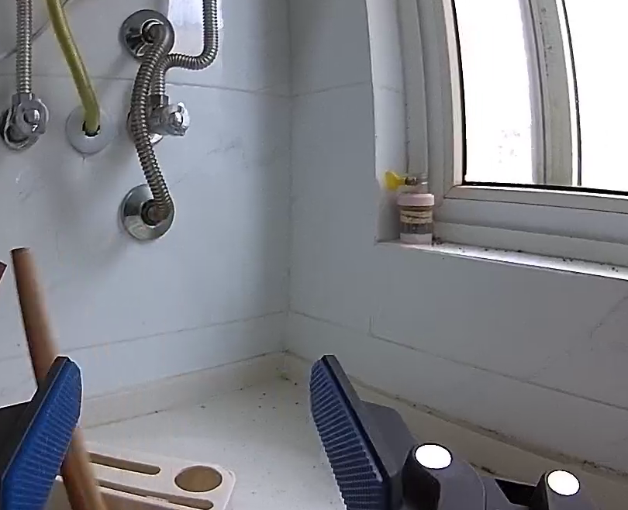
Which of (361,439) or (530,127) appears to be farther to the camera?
(530,127)

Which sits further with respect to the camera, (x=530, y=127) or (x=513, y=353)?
(x=530, y=127)

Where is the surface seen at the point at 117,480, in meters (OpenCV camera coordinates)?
(-0.071, 0.089, 0.158)

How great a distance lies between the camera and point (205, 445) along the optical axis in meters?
0.483

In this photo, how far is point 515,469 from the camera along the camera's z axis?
42.8 centimetres

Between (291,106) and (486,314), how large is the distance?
0.380m

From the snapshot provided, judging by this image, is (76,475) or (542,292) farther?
(542,292)

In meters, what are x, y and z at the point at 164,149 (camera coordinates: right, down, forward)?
(-0.169, -0.122, 0.521)

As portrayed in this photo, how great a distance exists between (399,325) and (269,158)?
0.904 feet

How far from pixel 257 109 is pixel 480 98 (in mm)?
292

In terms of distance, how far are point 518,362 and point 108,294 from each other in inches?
17.61

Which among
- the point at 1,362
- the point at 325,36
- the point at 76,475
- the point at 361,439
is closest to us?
the point at 361,439

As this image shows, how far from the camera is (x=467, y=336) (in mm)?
489

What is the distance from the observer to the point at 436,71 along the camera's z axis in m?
0.560

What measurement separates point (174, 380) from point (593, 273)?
1.610 feet

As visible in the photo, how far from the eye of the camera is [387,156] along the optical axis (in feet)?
1.867

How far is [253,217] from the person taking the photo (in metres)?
0.625

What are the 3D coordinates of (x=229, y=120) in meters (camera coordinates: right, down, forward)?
(-0.103, -0.170, 0.577)

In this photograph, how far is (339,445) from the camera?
10.2cm

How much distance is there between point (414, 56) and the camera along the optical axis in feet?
1.860

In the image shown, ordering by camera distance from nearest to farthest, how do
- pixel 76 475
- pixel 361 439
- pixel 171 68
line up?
pixel 361 439, pixel 76 475, pixel 171 68

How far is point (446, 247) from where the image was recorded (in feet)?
1.727

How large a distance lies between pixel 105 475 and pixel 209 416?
0.405 metres
